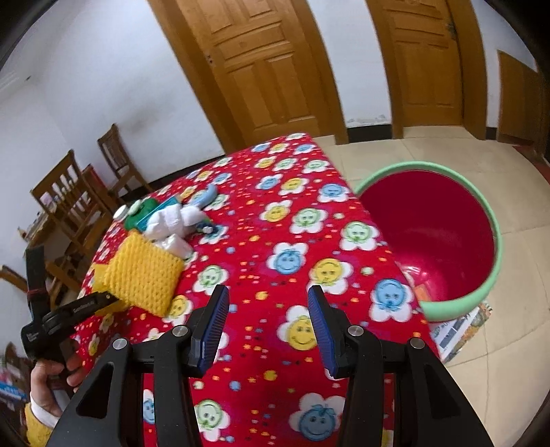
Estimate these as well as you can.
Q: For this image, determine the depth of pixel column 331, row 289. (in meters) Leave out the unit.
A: 0.167
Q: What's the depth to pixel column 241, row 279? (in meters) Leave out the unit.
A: 0.209
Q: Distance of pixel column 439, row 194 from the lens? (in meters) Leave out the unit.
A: 0.262
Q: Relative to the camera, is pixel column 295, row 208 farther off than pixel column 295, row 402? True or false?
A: true
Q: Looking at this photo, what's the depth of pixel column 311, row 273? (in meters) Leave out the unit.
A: 0.186
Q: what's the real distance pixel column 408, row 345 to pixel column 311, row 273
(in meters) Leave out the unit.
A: 0.125
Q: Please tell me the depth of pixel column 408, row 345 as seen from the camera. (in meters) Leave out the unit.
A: 0.062
